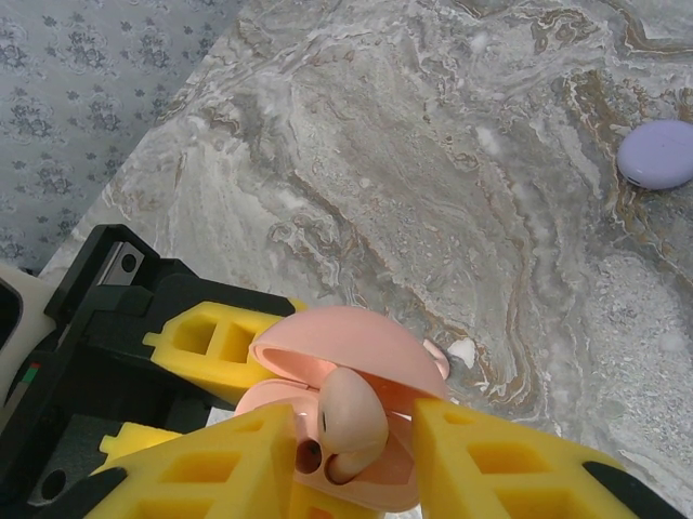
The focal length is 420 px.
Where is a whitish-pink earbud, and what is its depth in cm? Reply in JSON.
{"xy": [352, 415], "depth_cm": 8.4}
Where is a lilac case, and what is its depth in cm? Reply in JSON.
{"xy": [659, 155], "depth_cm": 28.1}
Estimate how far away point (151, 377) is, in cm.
12.4
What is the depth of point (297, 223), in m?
0.42
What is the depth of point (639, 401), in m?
0.26
